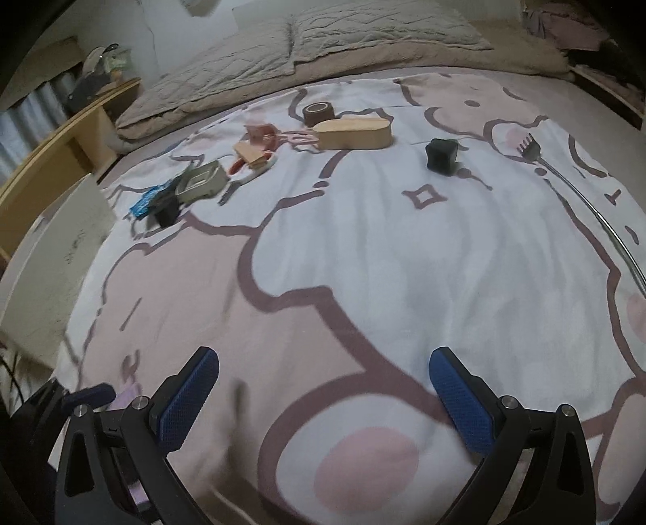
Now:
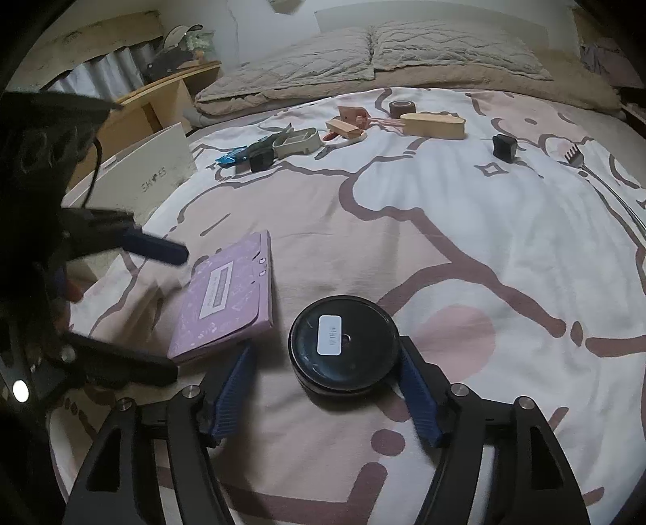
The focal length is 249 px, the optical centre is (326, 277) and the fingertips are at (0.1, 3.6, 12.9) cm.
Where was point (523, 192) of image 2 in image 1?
[467, 233]
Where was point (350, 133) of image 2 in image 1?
[254, 164]
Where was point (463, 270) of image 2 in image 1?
[379, 380]
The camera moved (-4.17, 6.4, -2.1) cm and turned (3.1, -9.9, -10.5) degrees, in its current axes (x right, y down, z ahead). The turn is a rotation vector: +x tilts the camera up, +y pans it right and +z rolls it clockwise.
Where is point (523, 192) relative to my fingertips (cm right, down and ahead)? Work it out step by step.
Same point in image 1: (467, 233)
Lens distortion: too large to triangulate
Estimated depth ≈ 14.6 cm
Right of the camera ≈ 16.1 cm
Down from the camera ≈ -6.9 cm
From the fingertips = (right, down, depth) - fingertips = (16.1, -6.9, 14.6) - (0.1, 3.6, 12.9) = (16.0, -10.5, 1.7) cm
Between the fingers? no
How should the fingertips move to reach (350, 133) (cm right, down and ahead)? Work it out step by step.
Same point in image 1: (254, 164)
Lens distortion: too large to triangulate
Estimated depth ≈ 27.4 cm
Right of the camera ≈ 3.0 cm
Down from the camera ≈ -18.0 cm
From the fingertips = (right, down, depth) - fingertips = (3.0, -18.0, 27.4) - (0.1, 3.6, 12.9) = (2.9, -21.6, 14.5) cm
Between the fingers? no
